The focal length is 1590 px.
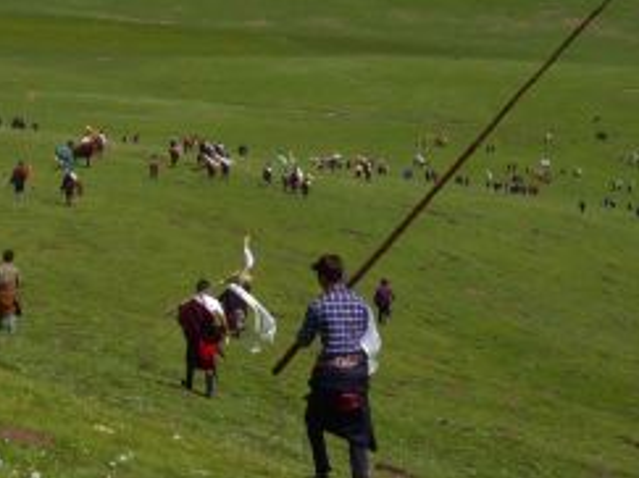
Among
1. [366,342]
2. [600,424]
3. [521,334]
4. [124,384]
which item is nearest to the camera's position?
[366,342]

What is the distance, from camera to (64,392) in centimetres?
2914

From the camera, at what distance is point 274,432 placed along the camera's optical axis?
32.4 m

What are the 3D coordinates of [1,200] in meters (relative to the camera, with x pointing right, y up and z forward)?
(-11.25, 1.32, 55.56)

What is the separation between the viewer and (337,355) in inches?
830

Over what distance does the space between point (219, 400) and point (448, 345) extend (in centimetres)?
1626

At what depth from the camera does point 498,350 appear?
51042 mm

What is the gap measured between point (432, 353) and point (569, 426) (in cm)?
656

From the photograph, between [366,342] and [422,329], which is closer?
[366,342]

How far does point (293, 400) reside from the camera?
124 feet

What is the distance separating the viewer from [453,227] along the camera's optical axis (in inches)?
2643

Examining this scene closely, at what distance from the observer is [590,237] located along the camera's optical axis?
70567 mm

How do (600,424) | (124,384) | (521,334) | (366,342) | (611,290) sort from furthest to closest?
(611,290) > (521,334) > (600,424) > (124,384) > (366,342)

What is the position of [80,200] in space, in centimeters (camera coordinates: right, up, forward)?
(-885, 139, 5842)

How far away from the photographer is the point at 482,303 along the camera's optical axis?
56.8 metres

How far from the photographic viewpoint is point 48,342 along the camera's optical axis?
38429 mm

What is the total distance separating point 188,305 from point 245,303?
7068 mm

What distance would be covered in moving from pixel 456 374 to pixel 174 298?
28.3ft

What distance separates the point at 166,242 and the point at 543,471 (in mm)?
21587

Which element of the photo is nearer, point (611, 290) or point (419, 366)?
point (419, 366)

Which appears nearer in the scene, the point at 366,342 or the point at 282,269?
the point at 366,342

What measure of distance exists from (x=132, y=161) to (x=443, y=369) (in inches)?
1032

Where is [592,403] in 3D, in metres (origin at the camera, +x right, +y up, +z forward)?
(7.87, -4.74, 47.58)
